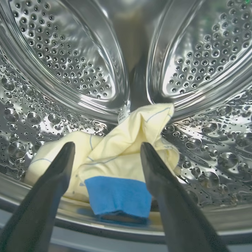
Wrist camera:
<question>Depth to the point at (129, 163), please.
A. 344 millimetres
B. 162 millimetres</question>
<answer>B</answer>
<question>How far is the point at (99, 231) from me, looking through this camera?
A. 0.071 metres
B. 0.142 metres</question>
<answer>B</answer>
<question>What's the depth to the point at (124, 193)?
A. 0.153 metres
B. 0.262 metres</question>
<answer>A</answer>
